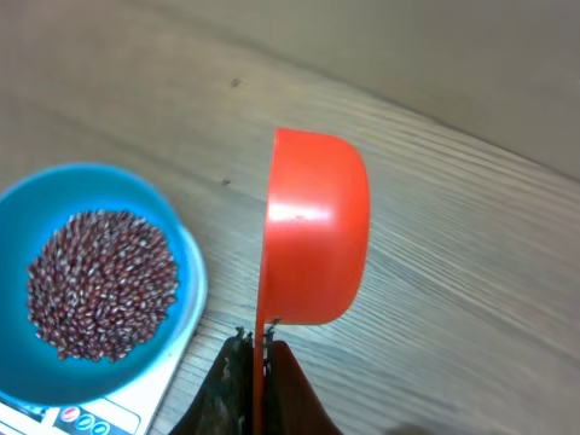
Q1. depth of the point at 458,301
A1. around 14.6 inches

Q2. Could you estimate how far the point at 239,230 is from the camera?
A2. around 14.9 inches

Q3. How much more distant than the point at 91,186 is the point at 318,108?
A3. around 4.5 inches

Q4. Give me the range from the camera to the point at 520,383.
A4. around 14.0 inches

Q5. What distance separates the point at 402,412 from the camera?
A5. around 13.6 inches

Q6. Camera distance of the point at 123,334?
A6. around 12.0 inches

